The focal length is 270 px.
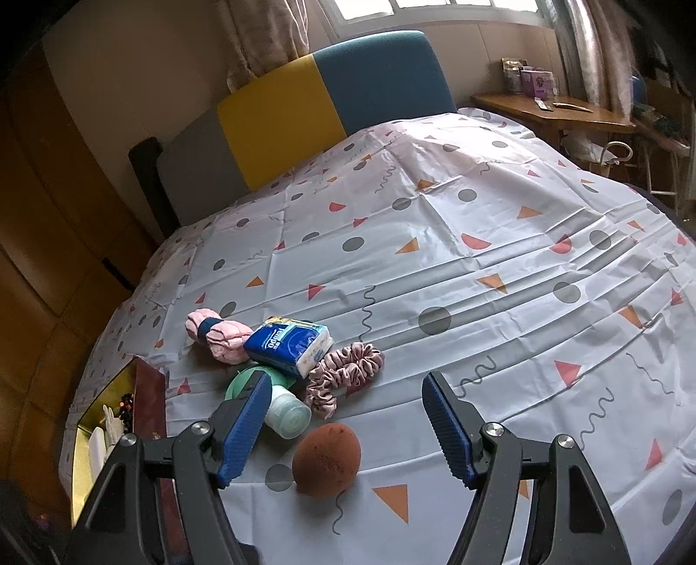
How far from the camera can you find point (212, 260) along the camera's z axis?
50.8cm

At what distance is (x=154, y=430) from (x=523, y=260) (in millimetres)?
457

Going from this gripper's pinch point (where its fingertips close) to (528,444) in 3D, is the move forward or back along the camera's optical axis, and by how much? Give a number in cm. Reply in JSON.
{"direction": "back", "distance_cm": 6.5}

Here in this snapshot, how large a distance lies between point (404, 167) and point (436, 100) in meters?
0.483

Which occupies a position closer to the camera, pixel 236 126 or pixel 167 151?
pixel 236 126

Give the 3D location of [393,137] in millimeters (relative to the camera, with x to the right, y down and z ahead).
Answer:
(97, -339, 467)

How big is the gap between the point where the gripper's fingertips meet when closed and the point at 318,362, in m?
0.113

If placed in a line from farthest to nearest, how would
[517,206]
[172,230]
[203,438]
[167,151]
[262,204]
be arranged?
[172,230] → [167,151] → [262,204] → [517,206] → [203,438]

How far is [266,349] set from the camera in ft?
0.783

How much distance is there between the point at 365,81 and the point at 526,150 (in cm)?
55.1

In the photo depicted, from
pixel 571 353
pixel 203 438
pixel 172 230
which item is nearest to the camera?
pixel 203 438

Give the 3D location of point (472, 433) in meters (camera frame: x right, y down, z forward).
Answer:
(0.040, 0.041, 0.071)

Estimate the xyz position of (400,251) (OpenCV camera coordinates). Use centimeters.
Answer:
(6.5, -6.2, 31.0)

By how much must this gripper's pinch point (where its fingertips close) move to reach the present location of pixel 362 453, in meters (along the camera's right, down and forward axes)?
(0.011, 0.078, 0.052)

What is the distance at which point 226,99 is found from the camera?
0.649 metres

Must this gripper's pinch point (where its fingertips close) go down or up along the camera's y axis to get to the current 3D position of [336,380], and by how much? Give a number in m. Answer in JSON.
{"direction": "down", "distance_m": 0.025}

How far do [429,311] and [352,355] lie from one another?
0.084 m

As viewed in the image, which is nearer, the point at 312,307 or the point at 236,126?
the point at 312,307

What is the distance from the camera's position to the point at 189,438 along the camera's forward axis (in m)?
0.064

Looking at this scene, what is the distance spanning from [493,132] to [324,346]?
1.694ft

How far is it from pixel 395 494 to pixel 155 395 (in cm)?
31.1

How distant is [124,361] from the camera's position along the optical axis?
16.01 inches

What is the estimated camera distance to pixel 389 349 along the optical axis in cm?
23.5

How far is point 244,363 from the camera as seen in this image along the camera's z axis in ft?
0.920

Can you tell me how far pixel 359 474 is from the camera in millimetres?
171

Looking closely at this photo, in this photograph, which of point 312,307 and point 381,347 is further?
point 312,307

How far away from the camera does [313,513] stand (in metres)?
0.157
